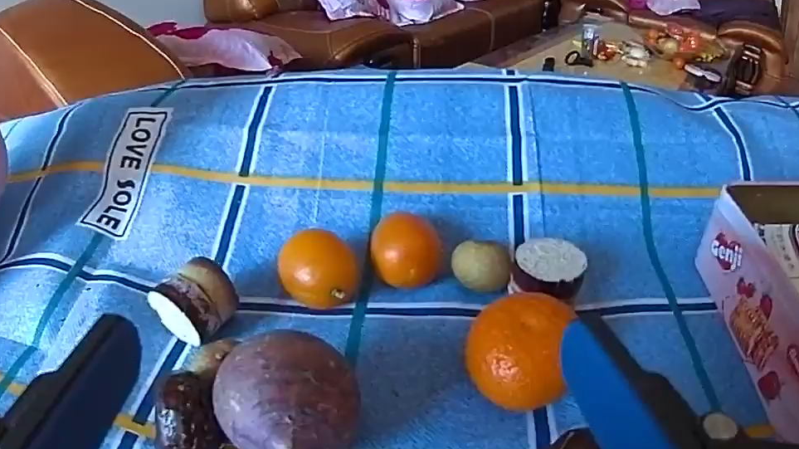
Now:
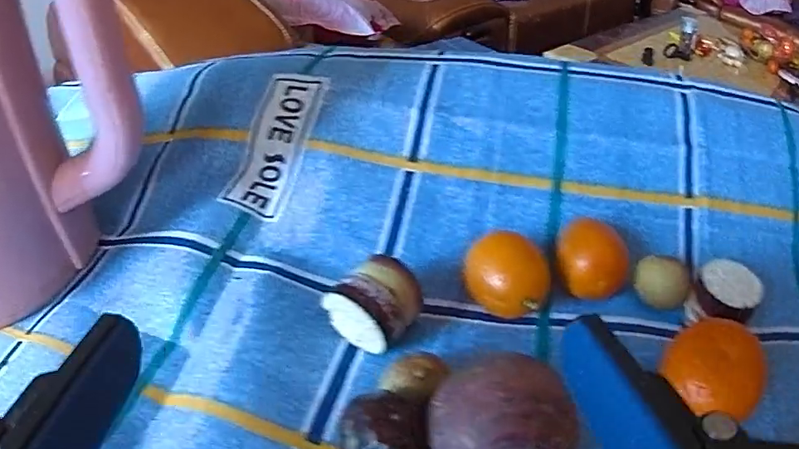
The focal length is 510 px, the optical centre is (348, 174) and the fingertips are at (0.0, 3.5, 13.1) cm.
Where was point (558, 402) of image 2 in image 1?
[322, 371]
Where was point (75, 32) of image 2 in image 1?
out of view
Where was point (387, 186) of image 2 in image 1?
[220, 200]
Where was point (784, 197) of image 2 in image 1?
[628, 174]
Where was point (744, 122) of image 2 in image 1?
[580, 106]
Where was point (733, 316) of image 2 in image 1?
[549, 290]
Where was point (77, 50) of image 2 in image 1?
out of view
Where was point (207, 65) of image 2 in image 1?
[75, 105]
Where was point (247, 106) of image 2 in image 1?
[105, 139]
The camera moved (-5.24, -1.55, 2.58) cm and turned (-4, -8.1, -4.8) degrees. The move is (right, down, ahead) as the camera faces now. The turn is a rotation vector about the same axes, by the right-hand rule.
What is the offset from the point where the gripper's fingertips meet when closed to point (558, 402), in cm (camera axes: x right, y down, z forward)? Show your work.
Match in image 1: (322, 371)
Lens distortion: too large to triangulate
Estimated depth ≈ 12.8 cm
Right of the camera ≈ 6.1 cm
Down from the camera ≈ 6.6 cm
From the fingertips = (right, down, depth) - fingertips = (6.1, 6.6, 12.8) - (0.0, 3.5, 13.1) = (6.1, 3.1, -0.3) cm
Between the fingers? no
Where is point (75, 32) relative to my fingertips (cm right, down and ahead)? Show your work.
Match in image 1: out of view, so can't triangulate
Estimated depth ≈ 18.5 cm
Right of the camera ≈ -11.4 cm
Down from the camera ≈ -5.9 cm
From the fingertips = (right, down, depth) - fingertips = (-11.4, -5.9, 18.5) - (0.0, 3.5, 13.1) = (-11.4, -9.4, 5.4) cm
Between the fingers? no
